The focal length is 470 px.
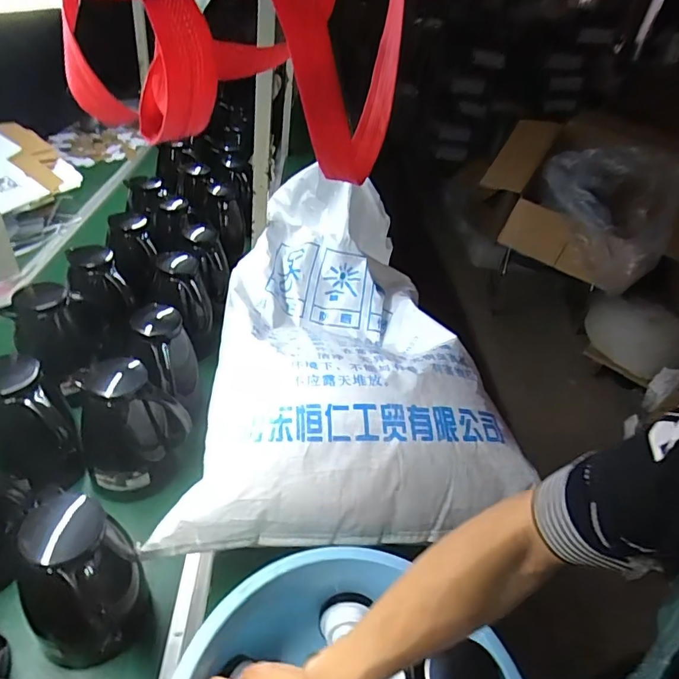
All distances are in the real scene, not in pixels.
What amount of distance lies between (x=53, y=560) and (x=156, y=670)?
239mm

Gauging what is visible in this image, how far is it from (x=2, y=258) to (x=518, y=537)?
122.2 cm

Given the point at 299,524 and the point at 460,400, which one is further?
the point at 460,400

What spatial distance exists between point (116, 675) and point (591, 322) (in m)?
2.448

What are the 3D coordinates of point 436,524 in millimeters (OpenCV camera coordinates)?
(135, 258, 657)

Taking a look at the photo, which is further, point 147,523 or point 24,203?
point 24,203

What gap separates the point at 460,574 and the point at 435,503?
26.5 centimetres

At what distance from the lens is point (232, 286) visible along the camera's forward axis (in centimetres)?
91.1

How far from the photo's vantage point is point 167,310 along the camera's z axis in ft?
2.638

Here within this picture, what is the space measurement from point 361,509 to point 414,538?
10.3 cm

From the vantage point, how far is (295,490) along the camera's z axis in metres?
0.591

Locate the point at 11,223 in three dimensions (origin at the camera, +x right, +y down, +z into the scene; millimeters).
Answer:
(-852, -301, 1223)

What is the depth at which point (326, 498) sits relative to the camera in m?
0.605

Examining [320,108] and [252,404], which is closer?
[320,108]

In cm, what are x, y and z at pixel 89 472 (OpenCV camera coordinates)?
(-39.0, 20.7, 73.5)

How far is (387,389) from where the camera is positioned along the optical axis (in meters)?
0.665

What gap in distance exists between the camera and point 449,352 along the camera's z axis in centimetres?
77.2

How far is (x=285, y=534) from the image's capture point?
24.23 inches

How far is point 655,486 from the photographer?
28.4 cm

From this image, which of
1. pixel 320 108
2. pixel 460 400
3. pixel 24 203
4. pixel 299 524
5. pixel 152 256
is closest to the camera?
pixel 320 108

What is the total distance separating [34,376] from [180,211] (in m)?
0.591

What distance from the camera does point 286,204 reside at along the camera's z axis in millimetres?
1188

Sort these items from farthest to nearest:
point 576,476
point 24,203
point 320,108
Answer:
point 24,203 > point 576,476 > point 320,108
